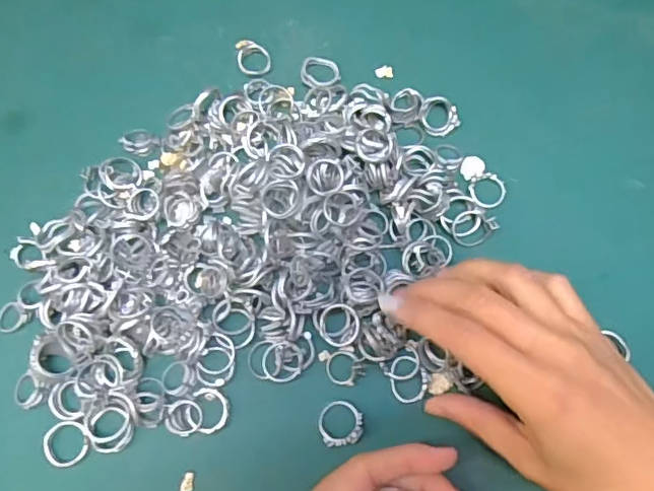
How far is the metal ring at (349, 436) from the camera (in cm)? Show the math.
Endpoints: (340, 400), (340, 447)
Physical span ≈ 2.3 cm
Span in the image = 447 − 400 = 47 px
Focal length ≈ 570 px
Depth = focal length × physical span ÷ span in the image = 570 × 2.3 ÷ 47 = 27.9 cm
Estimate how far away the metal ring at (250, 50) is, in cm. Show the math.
Endpoints: (251, 40), (251, 76)
Physical span ≈ 2.2 cm
Span in the image = 76 − 40 = 36 px
Depth = focal length × physical span ÷ span in the image = 570 × 2.2 ÷ 36 = 34.8 cm
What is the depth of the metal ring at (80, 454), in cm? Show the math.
Endpoints: (42, 444), (90, 444)
Physical span ≈ 2.4 cm
Span in the image = 90 − 42 = 48 px
Depth = focal length × physical span ÷ span in the image = 570 × 2.4 ÷ 48 = 28.5 cm
